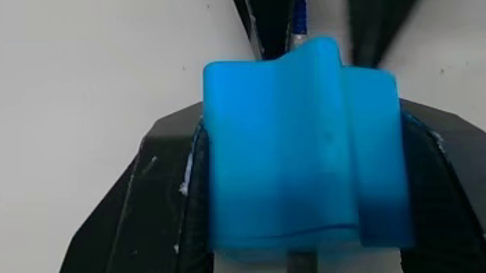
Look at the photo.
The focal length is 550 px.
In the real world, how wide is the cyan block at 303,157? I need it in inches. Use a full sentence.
The cyan block at 303,157 is roughly 1.1 in across.

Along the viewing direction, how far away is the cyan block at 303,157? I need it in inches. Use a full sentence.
The z-distance from the camera to the cyan block at 303,157 is 3.0 in.

